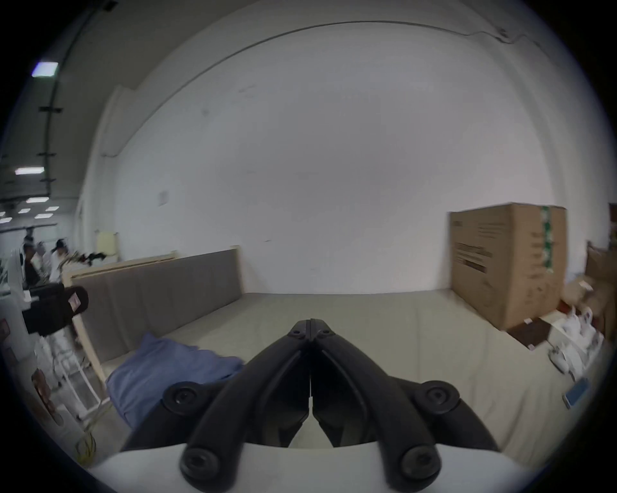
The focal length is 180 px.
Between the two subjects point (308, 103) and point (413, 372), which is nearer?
point (413, 372)

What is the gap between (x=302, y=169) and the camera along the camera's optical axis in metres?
1.19

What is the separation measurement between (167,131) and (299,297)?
273.6 cm

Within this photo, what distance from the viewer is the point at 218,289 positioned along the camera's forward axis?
1.03m

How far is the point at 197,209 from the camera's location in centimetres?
154.8

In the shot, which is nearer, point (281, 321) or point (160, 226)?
point (281, 321)

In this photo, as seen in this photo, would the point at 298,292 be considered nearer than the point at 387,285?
No

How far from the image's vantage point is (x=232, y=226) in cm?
141.7

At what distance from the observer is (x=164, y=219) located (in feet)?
5.83

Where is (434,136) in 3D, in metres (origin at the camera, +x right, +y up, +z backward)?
(0.836, 0.732, -0.869)

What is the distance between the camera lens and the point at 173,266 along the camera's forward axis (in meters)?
0.75

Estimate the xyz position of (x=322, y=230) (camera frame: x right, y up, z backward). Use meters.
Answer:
(0.090, 0.106, -1.187)

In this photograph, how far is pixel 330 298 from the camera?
1136 millimetres

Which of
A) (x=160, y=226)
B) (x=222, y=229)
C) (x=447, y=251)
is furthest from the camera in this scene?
(x=160, y=226)

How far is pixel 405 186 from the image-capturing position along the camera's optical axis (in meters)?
0.99

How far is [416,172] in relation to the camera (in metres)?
0.95

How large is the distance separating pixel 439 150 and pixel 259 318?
149.6 cm

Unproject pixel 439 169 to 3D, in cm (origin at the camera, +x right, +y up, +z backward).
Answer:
(83.0, 49.1, -89.9)

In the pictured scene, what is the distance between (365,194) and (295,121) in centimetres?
77.1

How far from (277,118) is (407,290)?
5.181 feet

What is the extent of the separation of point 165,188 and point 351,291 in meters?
2.35

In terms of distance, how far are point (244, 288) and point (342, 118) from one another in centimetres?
140.9

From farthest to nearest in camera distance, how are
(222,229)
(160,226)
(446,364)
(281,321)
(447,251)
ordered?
(160,226), (222,229), (447,251), (281,321), (446,364)
